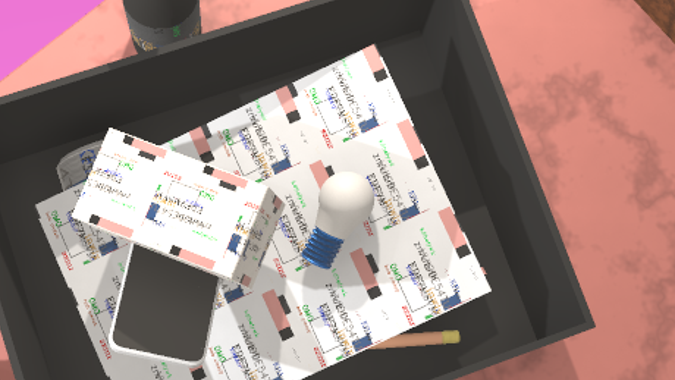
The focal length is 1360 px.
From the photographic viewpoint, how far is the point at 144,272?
100.3 centimetres

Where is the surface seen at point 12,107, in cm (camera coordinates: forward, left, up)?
(100.5, 23.9, 6.1)

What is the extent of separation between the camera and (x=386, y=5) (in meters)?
1.083

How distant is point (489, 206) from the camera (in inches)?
45.64

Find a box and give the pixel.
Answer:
(179, 207)

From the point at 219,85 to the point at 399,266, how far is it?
0.761 feet

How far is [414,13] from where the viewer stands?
1.138 m

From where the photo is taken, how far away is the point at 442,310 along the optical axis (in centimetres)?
103.6

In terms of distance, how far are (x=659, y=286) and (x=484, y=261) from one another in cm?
15.4

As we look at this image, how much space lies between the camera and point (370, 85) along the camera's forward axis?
3.443 ft

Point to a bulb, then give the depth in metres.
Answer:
(338, 216), 1.011 metres

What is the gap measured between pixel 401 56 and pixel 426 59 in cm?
2.2

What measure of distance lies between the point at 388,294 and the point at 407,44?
25.8 cm

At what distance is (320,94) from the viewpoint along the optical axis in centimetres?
105.4

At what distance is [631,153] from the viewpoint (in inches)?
46.92

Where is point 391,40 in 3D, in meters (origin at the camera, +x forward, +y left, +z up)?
(1.192, -0.047, 0.132)
